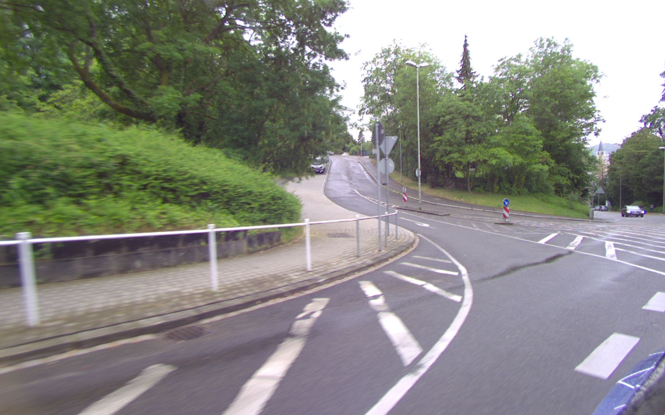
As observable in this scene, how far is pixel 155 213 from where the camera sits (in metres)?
7.27

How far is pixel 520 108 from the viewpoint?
1504 inches

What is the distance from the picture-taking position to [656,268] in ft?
26.9

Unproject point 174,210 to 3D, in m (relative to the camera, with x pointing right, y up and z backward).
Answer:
(-3.16, -0.06, -7.41)

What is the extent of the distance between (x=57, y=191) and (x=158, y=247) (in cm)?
177

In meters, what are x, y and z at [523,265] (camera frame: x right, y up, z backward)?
(4.32, -1.27, -8.43)

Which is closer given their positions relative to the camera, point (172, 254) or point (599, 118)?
point (172, 254)

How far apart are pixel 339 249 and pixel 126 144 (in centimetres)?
536

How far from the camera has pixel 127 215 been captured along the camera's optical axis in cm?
666

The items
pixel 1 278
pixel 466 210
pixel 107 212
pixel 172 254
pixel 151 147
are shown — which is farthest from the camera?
pixel 466 210

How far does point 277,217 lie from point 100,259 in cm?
560

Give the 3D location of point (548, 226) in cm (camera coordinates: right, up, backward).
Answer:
(1144, -99, -1967)

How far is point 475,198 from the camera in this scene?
1350 inches

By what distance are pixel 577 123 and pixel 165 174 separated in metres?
38.0

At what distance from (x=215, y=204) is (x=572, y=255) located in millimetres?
9356

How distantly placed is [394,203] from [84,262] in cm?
2660

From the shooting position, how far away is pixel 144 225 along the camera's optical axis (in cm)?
660

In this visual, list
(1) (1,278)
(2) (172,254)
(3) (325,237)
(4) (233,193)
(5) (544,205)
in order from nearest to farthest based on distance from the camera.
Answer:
(1) (1,278), (2) (172,254), (4) (233,193), (3) (325,237), (5) (544,205)

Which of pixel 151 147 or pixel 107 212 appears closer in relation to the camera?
pixel 107 212

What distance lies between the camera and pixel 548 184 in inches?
1477

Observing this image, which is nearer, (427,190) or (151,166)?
(151,166)

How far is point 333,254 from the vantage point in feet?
28.9

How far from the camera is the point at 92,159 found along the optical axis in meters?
6.48
